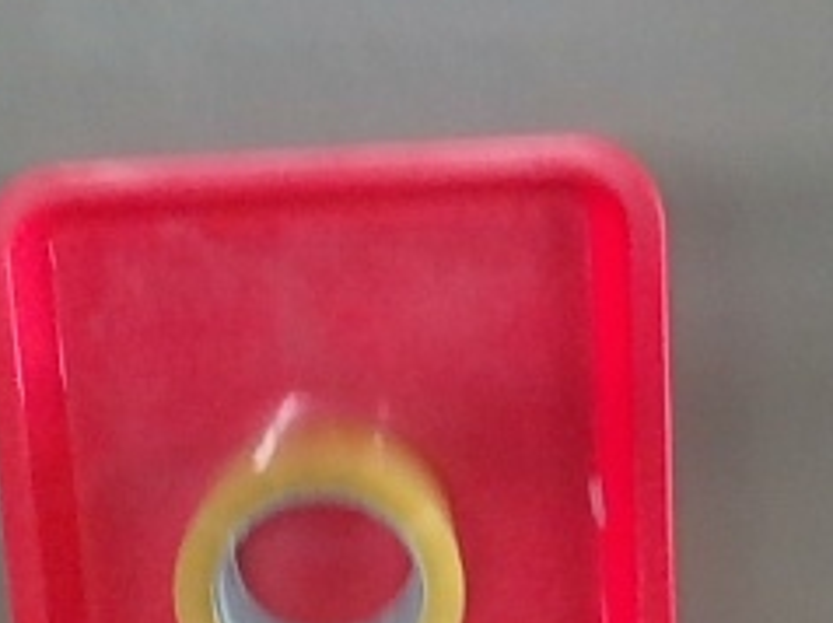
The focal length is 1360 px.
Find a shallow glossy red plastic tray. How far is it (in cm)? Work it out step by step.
Pixel: (460, 299)
Edge pixels: (9, 566), (669, 529)
Apparent size = sqrt((669 - 9)^2 + (566 - 529)^2) = 661 px
Physical size: about 26.6 cm
Distance from the camera = focal length * physical size / apparent size = 1360 * 26.6 / 661 = 54.7 cm
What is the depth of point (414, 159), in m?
0.524
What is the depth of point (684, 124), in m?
0.546
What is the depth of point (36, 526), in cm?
53.8
